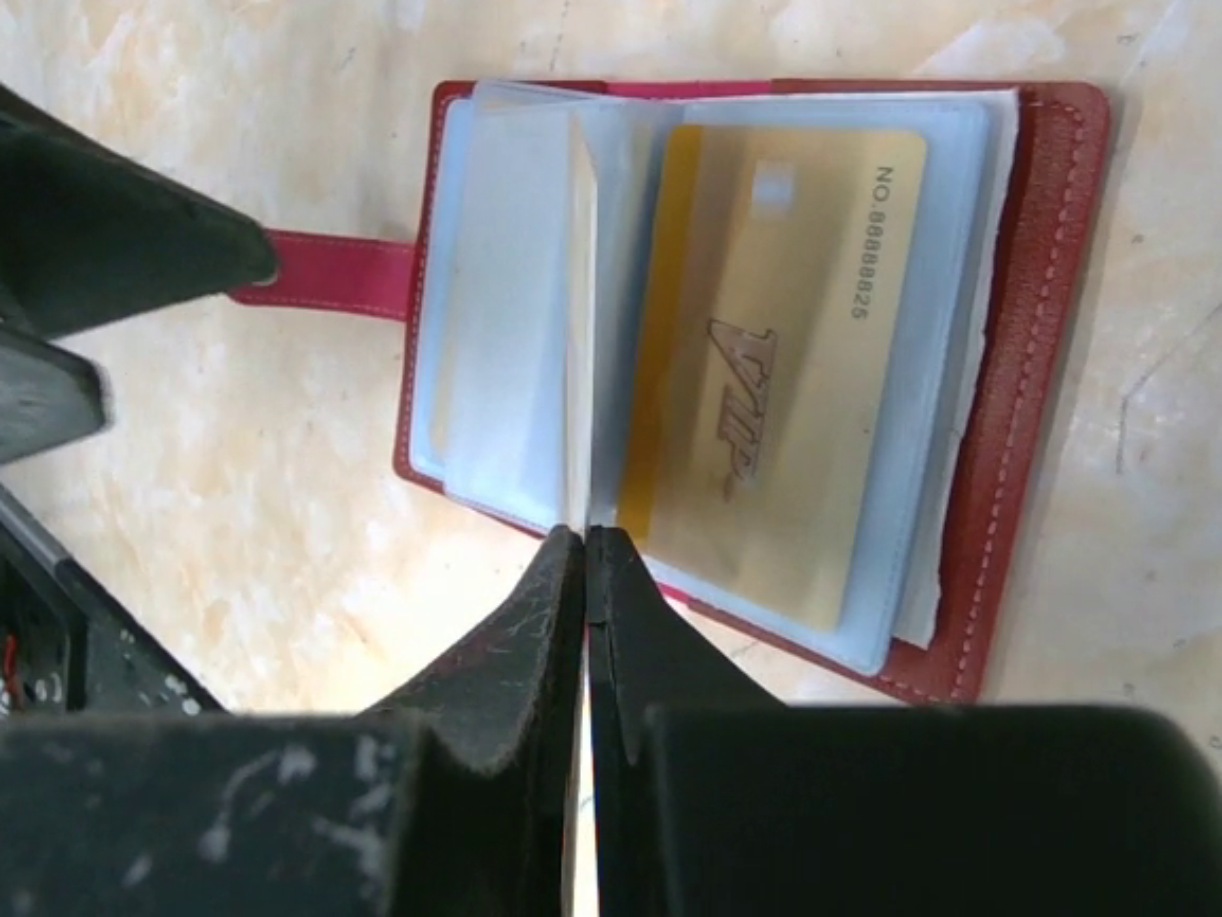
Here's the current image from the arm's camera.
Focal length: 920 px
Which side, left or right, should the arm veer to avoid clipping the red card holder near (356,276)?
right
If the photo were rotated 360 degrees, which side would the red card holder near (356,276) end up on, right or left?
left
